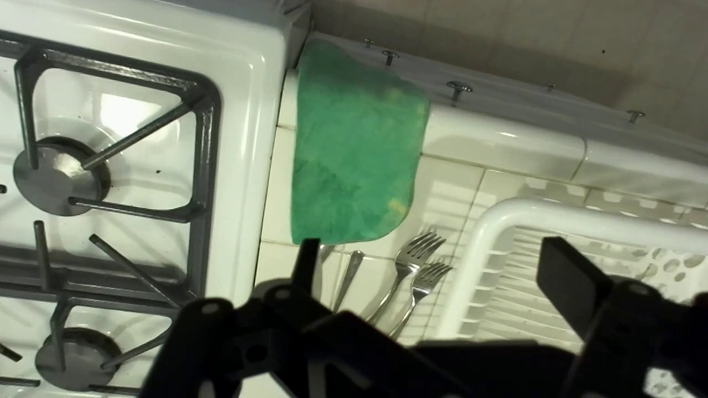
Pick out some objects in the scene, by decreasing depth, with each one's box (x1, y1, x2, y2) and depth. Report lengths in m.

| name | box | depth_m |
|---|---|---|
| silver fork | [390, 263, 452, 340] | 0.417 |
| silver knife | [332, 250, 364, 312] | 0.404 |
| silver fork | [366, 232, 446, 324] | 0.403 |
| green cloth | [291, 40, 430, 244] | 0.340 |
| white gas stove | [0, 0, 309, 397] | 0.311 |
| white dish rack | [434, 198, 708, 398] | 0.303 |

